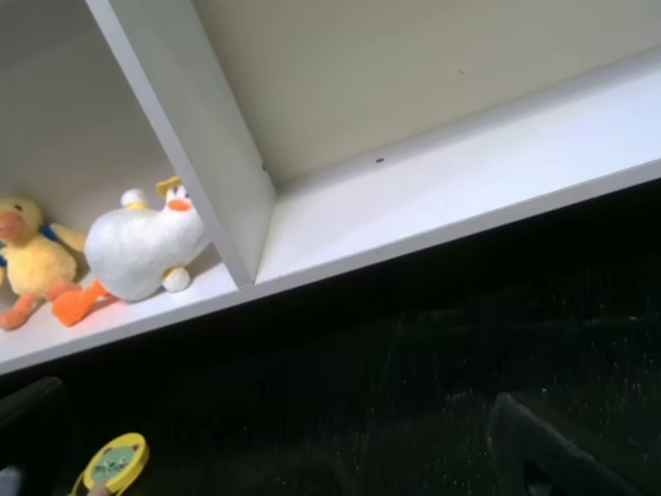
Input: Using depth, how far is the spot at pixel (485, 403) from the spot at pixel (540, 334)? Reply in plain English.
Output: Around 0.068m, point to point.
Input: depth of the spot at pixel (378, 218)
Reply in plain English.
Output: It's 0.345m away.
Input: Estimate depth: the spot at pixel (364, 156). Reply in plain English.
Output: The depth is 0.476m.
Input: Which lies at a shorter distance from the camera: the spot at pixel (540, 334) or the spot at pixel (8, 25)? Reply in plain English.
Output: The closer one is the spot at pixel (540, 334).
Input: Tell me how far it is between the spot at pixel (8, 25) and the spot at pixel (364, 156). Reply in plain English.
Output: Roughly 0.354m.
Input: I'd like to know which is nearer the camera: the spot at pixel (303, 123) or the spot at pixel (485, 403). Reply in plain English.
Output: The spot at pixel (485, 403) is closer.
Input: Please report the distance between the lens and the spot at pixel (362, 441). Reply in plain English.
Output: It's roughly 0.293m from the lens.
